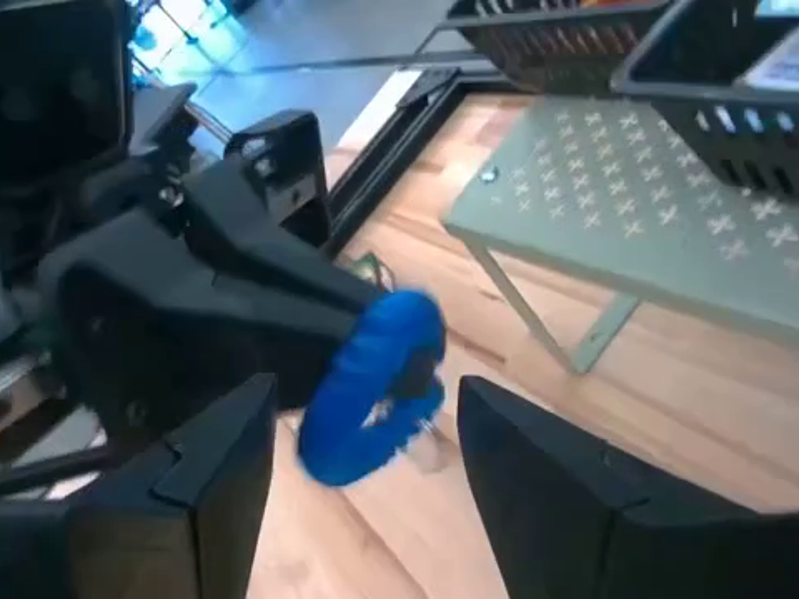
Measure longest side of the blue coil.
The estimated length of the blue coil is 46 millimeters.

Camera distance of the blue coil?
The distance between the lens and the blue coil is 110 millimeters.

